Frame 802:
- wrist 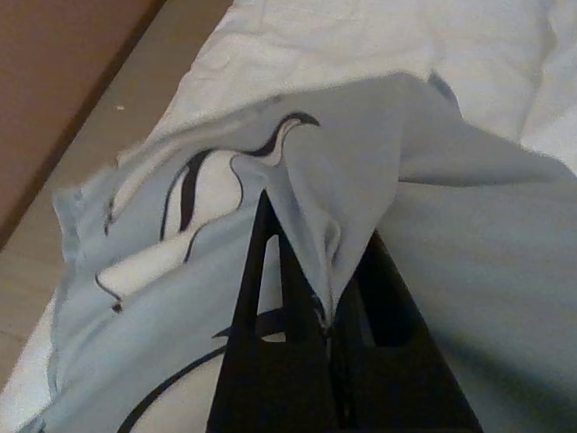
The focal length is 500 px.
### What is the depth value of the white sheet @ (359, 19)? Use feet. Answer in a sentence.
It's 2.4 feet away.

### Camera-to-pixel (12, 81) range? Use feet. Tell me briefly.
Maybe 4.2 feet.

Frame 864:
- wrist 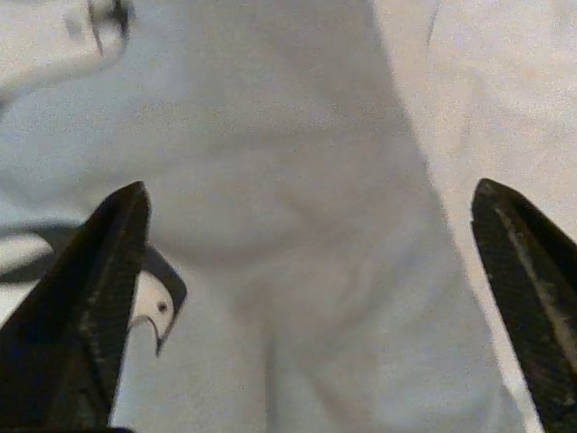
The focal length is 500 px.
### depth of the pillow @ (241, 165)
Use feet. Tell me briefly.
Looks like 0.7 feet.

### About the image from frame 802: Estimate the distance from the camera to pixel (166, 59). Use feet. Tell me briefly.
5.3 feet, roughly.

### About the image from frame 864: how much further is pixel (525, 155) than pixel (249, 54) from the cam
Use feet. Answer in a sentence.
My estimate is 0.7 feet.

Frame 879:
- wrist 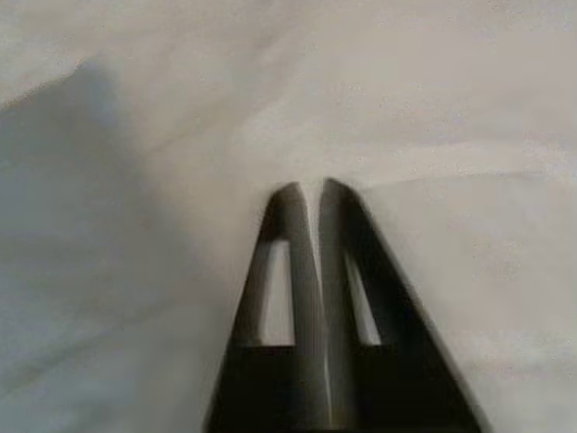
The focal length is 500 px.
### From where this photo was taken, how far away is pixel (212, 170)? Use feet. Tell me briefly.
Looks like 1.8 feet.

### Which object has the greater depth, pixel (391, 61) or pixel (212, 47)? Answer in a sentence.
I'd go with pixel (212, 47).

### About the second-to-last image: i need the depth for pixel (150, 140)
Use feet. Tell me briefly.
Approximately 0.7 feet.

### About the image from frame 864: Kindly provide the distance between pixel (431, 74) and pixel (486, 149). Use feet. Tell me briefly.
About 0.3 feet, straight-line.

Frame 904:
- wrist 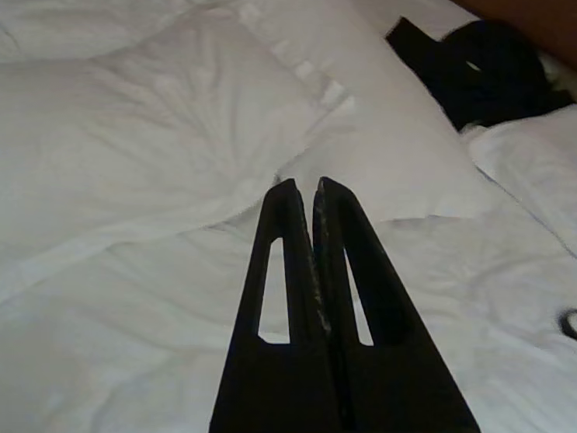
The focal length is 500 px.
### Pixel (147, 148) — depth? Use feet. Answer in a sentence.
That's 2.5 feet.

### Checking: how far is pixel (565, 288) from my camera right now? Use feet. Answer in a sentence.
It's about 2.9 feet away.

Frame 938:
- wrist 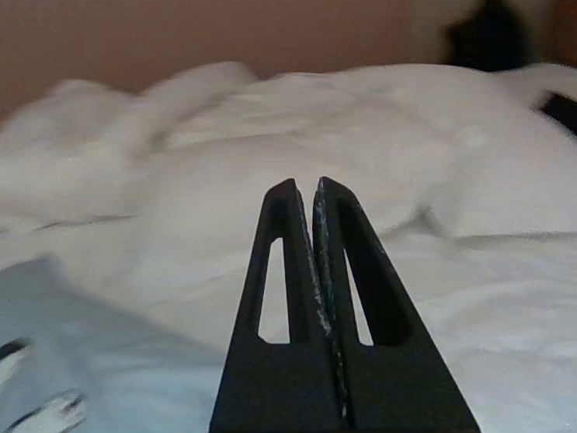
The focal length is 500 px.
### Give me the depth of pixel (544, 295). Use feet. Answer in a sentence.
I'd say 2.8 feet.

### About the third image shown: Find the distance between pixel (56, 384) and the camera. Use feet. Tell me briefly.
Depth: 0.9 feet.

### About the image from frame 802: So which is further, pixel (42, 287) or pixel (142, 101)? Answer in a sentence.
I think pixel (142, 101).

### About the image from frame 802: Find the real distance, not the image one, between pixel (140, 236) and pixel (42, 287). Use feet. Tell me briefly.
About 4.2 feet.

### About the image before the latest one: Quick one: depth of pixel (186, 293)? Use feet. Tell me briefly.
2.4 feet, roughly.

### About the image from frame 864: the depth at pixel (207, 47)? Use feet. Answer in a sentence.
That's 0.7 feet.

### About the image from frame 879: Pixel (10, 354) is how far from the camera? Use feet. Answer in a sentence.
It's about 1.0 feet away.

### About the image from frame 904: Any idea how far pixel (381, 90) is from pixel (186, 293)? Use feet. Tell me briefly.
Roughly 1.7 feet.

